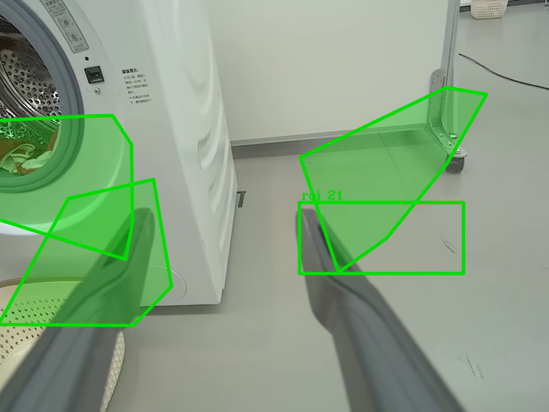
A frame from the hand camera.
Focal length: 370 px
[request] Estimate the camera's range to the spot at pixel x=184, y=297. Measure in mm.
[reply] 638 millimeters
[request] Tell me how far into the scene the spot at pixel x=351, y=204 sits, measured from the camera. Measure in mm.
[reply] 926 millimeters
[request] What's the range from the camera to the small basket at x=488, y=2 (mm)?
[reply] 2283 millimeters
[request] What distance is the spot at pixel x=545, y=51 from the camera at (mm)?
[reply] 1754 millimeters
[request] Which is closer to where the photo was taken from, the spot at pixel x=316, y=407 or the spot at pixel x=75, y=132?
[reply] the spot at pixel x=75, y=132
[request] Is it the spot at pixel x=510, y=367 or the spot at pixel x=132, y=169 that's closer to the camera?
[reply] the spot at pixel x=132, y=169
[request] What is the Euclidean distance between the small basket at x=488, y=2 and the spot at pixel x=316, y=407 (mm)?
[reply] 2589 millimeters
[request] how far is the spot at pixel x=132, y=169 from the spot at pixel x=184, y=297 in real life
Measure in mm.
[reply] 267 millimeters
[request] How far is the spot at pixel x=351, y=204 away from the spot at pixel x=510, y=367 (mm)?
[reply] 445 millimeters
